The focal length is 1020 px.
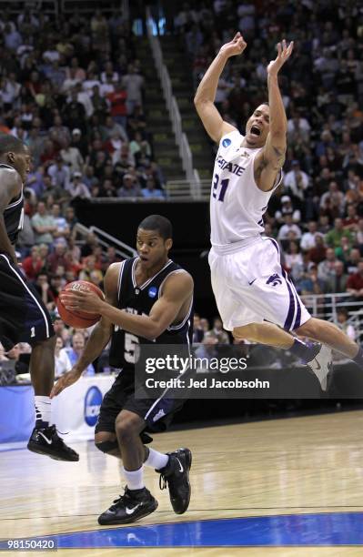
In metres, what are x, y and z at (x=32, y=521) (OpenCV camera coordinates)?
(-1.02, 1.66, 6.96)

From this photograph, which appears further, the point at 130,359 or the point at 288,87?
the point at 288,87

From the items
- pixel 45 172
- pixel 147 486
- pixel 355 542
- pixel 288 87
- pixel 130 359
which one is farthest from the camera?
pixel 288 87

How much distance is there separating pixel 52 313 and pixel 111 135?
7.74 meters

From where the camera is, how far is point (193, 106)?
23.3 meters

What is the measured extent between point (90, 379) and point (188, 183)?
27.0 feet

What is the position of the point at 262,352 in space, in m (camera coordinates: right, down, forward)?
(1.23, 1.13, 15.49)

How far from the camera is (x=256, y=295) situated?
7008 millimetres

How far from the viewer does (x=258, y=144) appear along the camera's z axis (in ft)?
23.4

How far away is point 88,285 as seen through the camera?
6023mm

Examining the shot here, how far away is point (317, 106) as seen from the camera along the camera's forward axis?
22.3 metres

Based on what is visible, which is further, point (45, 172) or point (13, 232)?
point (45, 172)

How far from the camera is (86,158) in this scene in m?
19.3

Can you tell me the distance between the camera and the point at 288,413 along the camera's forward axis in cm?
1712

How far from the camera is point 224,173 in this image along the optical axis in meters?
7.11

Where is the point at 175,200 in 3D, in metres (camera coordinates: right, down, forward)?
(-0.12, -1.45, 19.02)

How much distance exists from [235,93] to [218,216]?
15.2m

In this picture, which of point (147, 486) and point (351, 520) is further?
point (147, 486)

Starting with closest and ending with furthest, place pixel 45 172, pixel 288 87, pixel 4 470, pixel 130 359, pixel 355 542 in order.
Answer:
pixel 355 542 < pixel 130 359 < pixel 4 470 < pixel 45 172 < pixel 288 87

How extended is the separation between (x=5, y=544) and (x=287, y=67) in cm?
1829

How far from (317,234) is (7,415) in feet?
25.1

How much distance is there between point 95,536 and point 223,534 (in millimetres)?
793

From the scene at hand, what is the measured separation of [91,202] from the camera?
18281 millimetres
